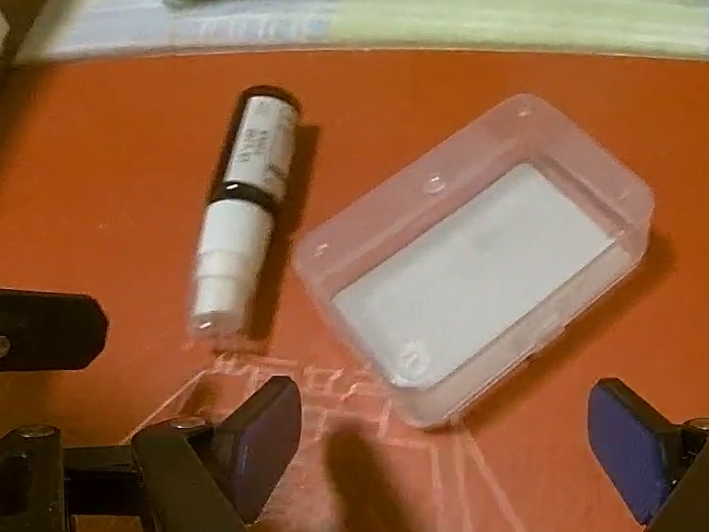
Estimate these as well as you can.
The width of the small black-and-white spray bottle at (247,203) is 23 mm.
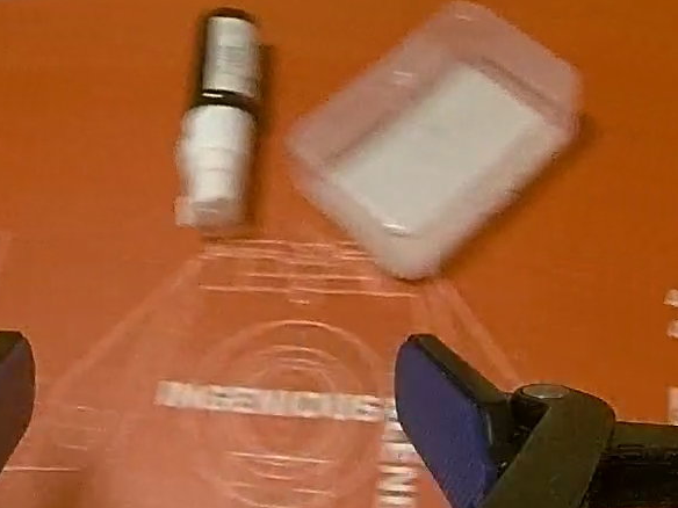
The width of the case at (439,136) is 92 mm.
